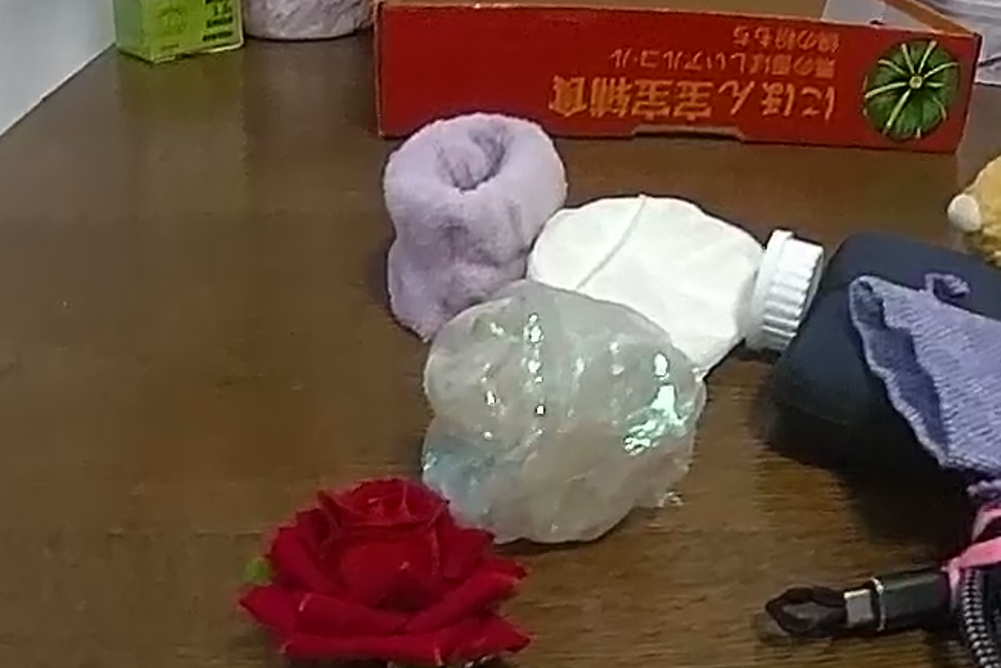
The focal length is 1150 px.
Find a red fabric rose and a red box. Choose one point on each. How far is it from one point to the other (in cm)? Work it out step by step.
Red fabric rose: pixel (375, 573), depth ~ 22.8 cm
Red box: pixel (612, 48), depth ~ 55.6 cm
Offset in the image plane ~ 22.9 cm
Depth offset = 55.6 - 22.8 = 32.8 cm
Distance = sqrt(offset in the image plane**2 + depth offset**2) = sqrt(22.9**2 + 32.8**2) = 40.0 cm
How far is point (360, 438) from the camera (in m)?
0.328
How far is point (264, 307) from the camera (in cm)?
40.0
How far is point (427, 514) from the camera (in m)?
0.244
